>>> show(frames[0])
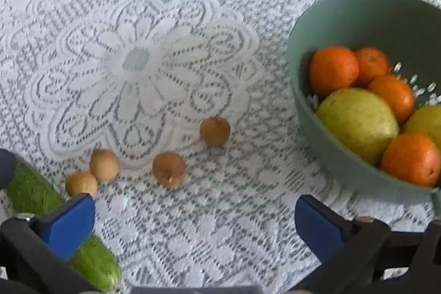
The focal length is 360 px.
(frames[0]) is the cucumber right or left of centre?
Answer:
Left
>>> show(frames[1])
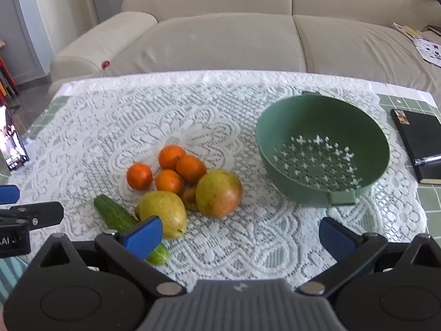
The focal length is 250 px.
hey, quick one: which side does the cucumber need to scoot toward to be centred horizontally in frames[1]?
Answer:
Right
